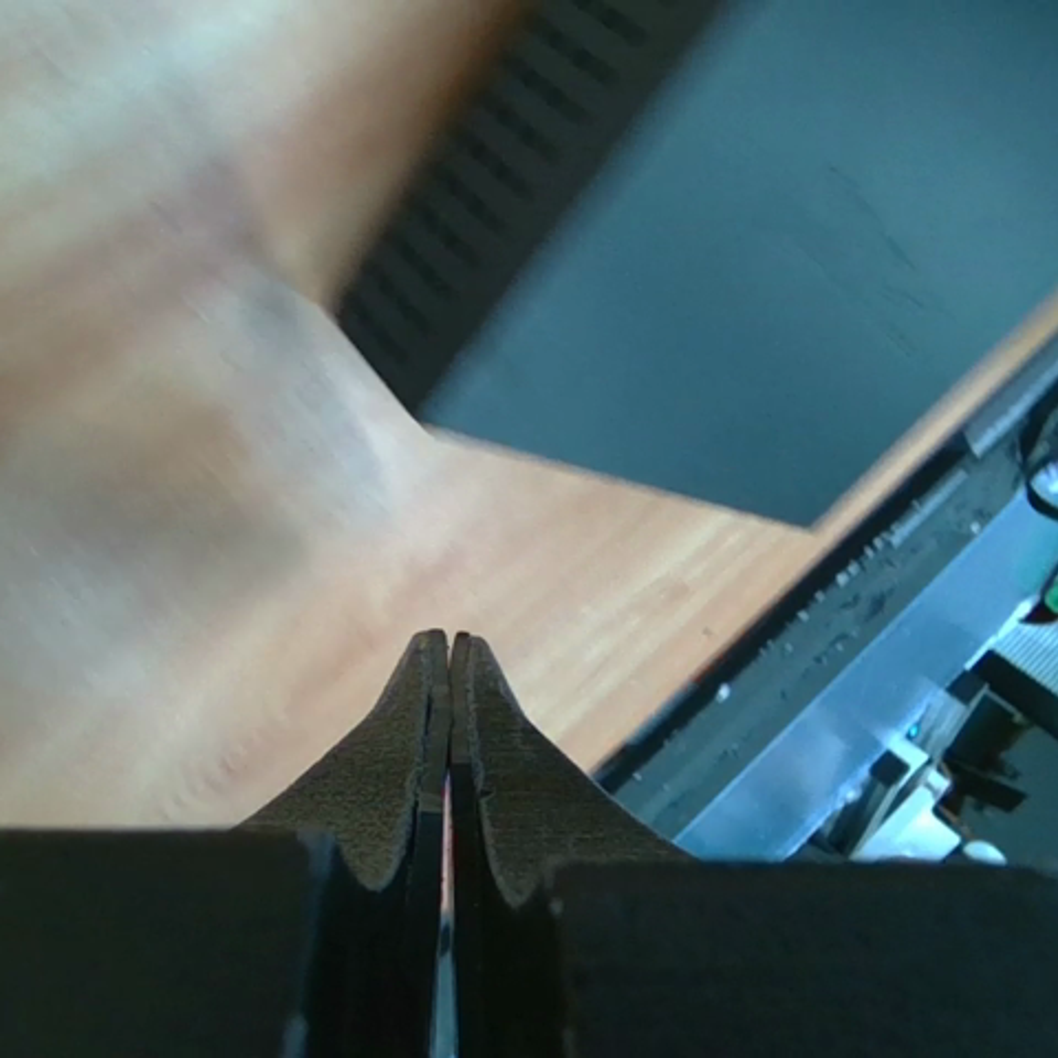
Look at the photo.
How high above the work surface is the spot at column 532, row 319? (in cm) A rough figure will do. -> 3 centimeters
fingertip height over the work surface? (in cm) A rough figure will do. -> 3 centimeters
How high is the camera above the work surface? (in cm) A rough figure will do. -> 10 centimeters
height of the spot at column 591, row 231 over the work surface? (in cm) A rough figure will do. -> 3 centimeters
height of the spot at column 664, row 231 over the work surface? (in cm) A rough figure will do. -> 3 centimeters
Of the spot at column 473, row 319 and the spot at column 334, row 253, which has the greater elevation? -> the spot at column 473, row 319
